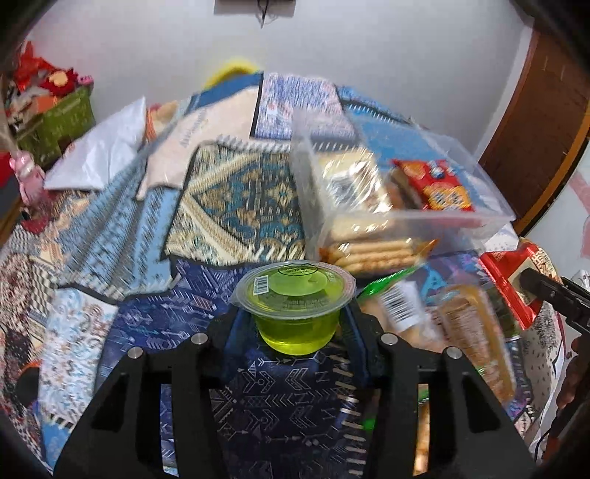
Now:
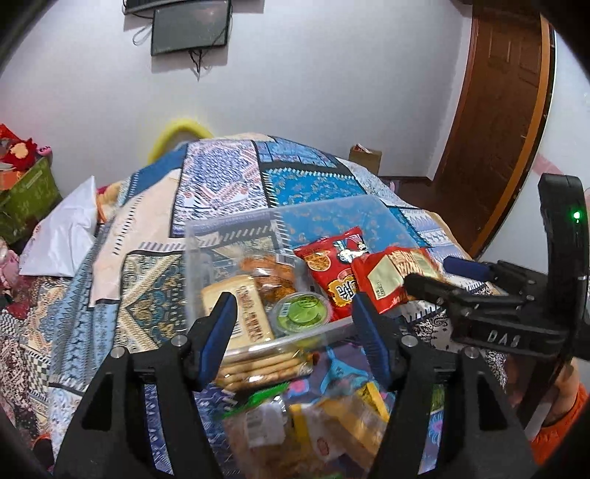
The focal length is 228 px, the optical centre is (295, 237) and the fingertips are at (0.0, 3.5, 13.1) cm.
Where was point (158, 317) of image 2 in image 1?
[234, 205]
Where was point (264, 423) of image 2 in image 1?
[411, 299]
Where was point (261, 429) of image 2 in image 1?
[410, 306]
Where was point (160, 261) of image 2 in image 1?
[238, 157]
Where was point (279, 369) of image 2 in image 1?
[399, 255]
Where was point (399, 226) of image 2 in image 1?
[477, 168]
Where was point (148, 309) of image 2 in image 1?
[221, 198]
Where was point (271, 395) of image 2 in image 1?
[400, 277]
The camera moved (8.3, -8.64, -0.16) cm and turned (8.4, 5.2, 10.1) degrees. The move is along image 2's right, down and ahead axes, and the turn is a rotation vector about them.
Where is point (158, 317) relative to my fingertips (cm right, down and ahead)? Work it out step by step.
In image 1: (234, 205)
Lens distortion: too large to triangulate
Depth by eye ≈ 23.1 cm
Right of the camera ≈ -17.0 cm
Down from the camera ≈ 9.8 cm
From the fingertips = (right, down, depth) - fingertips = (-17.0, 9.8, 23.1) - (0.0, 3.5, 13.1) = (-17.0, 6.3, 10.0) cm
If I closed now, would that point be between the fingertips? no
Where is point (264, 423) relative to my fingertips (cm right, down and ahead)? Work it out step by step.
In image 1: (411, 299)
Lens distortion: too large to triangulate
Depth by eye ≈ 11.7 cm
Right of the camera ≈ -2.2 cm
Down from the camera ≈ 12.9 cm
From the fingertips = (right, down, depth) - fingertips = (-2.2, 12.9, 11.7) - (0.0, 3.5, 13.1) = (-2.2, 9.4, -1.4) cm
If I closed now, would that point be between the fingertips? no
